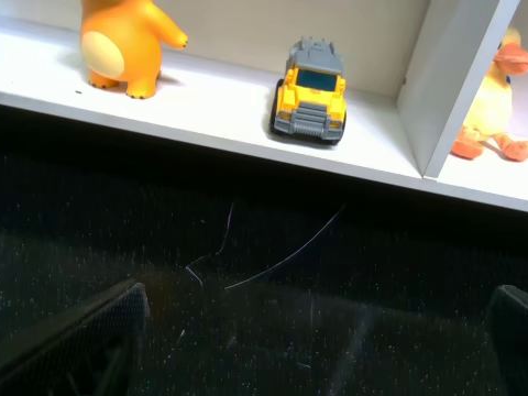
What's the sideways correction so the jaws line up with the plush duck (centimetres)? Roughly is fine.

I'd say 17 cm to the right.

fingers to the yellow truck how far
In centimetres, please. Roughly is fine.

Something like 23 cm.

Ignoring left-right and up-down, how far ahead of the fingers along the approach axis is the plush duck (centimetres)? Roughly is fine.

29 cm forward.

